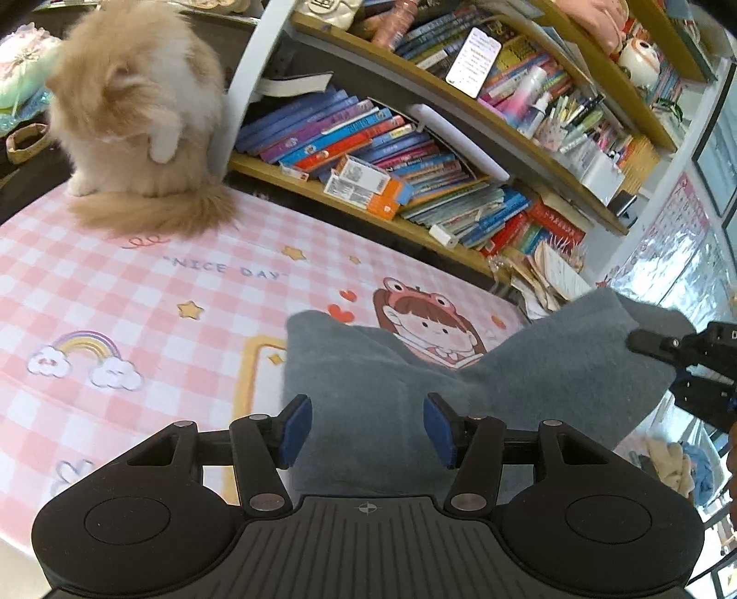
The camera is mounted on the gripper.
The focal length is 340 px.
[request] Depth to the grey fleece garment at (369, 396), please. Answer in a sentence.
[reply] Along the camera's viewing axis, the grey fleece garment at (369, 396) is 231 mm out.
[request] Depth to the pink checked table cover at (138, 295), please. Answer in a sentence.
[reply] Along the camera's viewing axis, the pink checked table cover at (138, 295) is 275 mm out.
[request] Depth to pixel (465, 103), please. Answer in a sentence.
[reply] Along the camera's viewing axis, pixel (465, 103) is 515 mm out.
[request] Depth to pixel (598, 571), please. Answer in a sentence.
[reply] Along the camera's viewing axis, pixel (598, 571) is 35 mm out.
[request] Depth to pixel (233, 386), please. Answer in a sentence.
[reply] Along the camera's viewing axis, pixel (233, 386) is 262 mm out.
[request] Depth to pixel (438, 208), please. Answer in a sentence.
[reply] Along the camera's viewing axis, pixel (438, 208) is 707 mm out.
